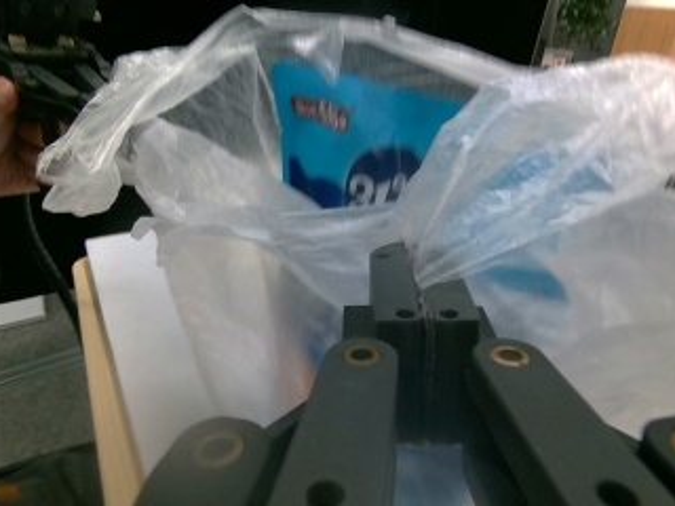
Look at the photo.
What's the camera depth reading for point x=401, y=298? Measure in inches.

around 3.5 inches

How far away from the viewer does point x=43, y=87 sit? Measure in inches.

around 11.0 inches

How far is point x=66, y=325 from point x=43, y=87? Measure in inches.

around 58.1 inches

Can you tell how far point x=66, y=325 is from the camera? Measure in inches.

around 60.4 inches

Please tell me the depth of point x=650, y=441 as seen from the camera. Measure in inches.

around 2.1 inches

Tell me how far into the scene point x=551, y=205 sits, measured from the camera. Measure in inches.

around 4.5 inches

